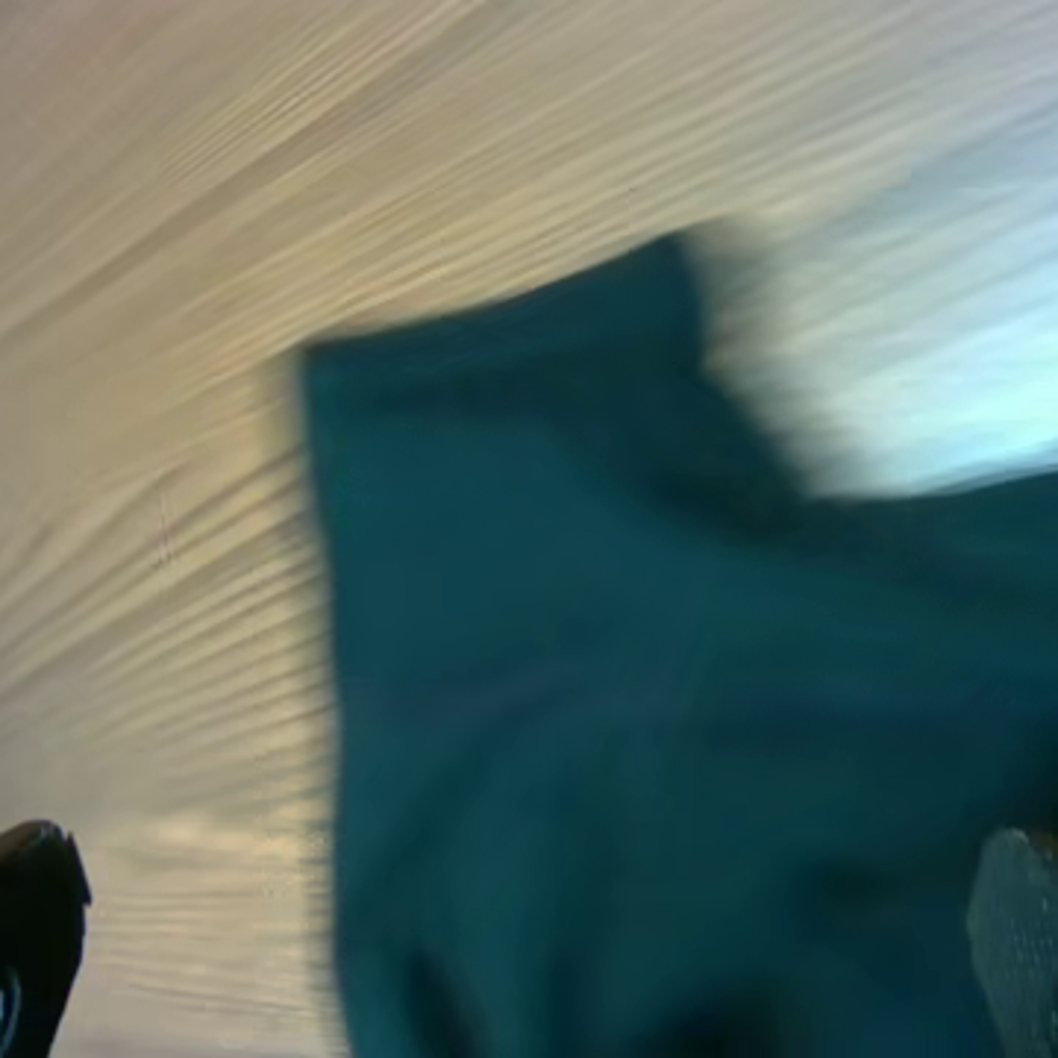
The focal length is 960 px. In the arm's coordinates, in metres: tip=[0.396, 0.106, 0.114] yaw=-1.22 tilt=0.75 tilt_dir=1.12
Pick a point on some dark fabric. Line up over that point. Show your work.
Dark fabric: at (715, 692)
Where the gripper would land: (855, 736)
Error right in the picture ≈ -0.031 m
Error up in the picture ≈ 0.008 m
Picture right, in the arm's axes = (cos(yaw), sin(yaw)) = (cos(-1.22), sin(-1.22)) = (0.344, -0.939)
Picture up, in the arm's axes = (-sin(yaw), cos(yaw)) = (0.939, 0.344)
Move = error right × picture right + error up × picture up = -0.031 × (0.344, -0.939) + 0.008 × (0.939, 0.344) = (-0.003, 0.032) m
Goal = tip + move = (0.396, 0.106) + (-0.003, 0.032) = (0.393, 0.138) m
Length of the move = √((-0.003)² + 0.032²) = 0.032 m
Lined up to begin with (within 0.02 m)? 0.032 ≥ 0.02, so no
